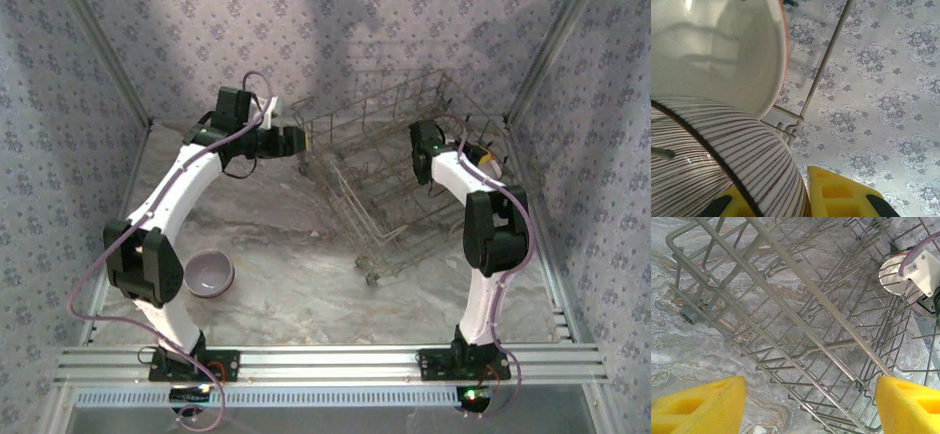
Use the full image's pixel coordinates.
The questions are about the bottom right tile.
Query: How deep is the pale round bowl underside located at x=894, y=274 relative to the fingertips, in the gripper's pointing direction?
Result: 35.4 centimetres
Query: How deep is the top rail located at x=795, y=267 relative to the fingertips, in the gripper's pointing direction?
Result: 4.5 centimetres
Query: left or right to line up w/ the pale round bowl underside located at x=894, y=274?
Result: right
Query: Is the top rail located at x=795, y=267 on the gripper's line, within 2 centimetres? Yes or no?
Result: no
